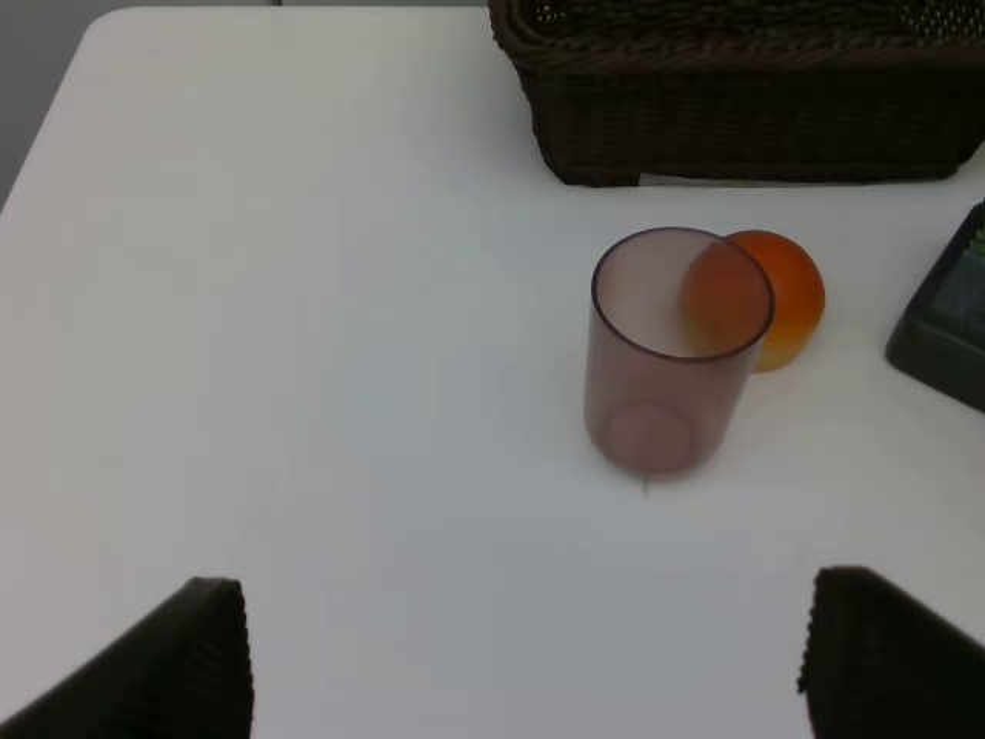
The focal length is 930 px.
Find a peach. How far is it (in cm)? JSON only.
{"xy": [787, 293], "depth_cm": 43.9}
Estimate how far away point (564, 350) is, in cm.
47.1
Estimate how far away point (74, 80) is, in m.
0.598
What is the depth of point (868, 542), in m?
0.407
